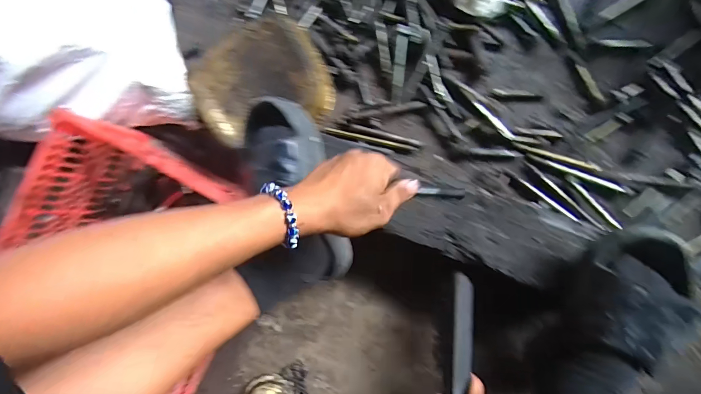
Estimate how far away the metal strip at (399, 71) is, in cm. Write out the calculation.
Opposite edges: (402, 34), (395, 101)
Real size ≈ 10.3 cm
Size in the image = √((402 - 395)² + (101 - 34)²) = 67 px
Focal length ≈ 350 px
Depth = focal length · real size / size in the image = 350 · 10.3 / 67 = 53.8 cm
